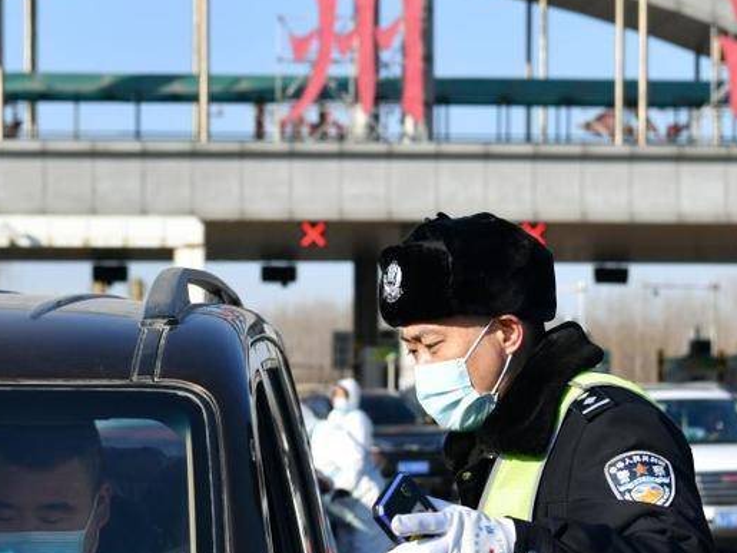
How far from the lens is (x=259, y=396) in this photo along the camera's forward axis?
372 centimetres

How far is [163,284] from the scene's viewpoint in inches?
148

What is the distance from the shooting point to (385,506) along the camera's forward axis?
291 cm

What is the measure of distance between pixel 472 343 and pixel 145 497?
656 mm

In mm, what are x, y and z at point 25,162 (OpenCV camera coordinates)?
(-6171, -2044, 36440)

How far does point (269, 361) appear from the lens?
440 cm

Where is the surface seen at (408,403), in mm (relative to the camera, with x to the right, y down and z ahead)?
(519, 1641, 26292)

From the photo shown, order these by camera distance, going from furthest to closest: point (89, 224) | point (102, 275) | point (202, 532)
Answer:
point (102, 275), point (89, 224), point (202, 532)

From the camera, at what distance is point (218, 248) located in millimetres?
44608

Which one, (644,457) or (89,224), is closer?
(644,457)

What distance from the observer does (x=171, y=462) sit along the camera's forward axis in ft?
10.8

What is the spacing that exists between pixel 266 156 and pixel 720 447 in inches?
714

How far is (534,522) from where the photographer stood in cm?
318

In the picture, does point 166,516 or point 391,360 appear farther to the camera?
point 391,360

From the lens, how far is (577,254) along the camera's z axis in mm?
45911

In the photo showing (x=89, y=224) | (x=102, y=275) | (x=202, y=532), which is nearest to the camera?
(x=202, y=532)

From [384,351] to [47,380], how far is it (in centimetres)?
4297

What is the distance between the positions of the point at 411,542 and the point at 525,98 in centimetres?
4541

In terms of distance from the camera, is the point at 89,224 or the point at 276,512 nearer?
the point at 276,512

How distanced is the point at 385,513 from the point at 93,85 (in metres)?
42.4

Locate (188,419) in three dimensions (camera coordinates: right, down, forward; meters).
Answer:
(-0.29, 0.23, 3.23)

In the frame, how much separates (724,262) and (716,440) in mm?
29745

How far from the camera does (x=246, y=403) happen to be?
3.28m
